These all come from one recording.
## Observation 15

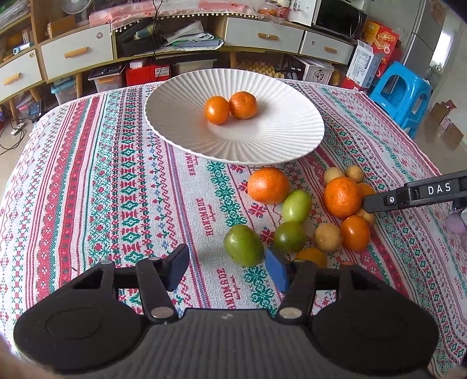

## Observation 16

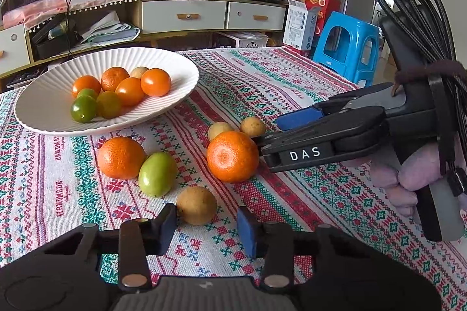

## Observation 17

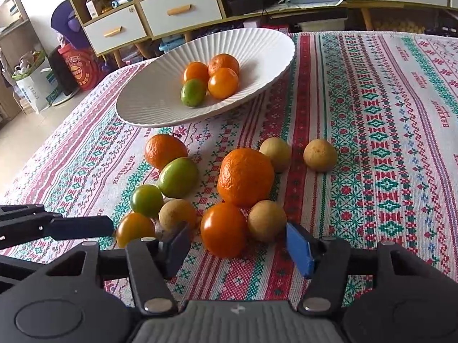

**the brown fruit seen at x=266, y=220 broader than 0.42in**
Yes.

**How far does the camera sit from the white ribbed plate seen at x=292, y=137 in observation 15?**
9.0in.

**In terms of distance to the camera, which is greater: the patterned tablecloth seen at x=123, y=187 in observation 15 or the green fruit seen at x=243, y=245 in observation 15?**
The patterned tablecloth.

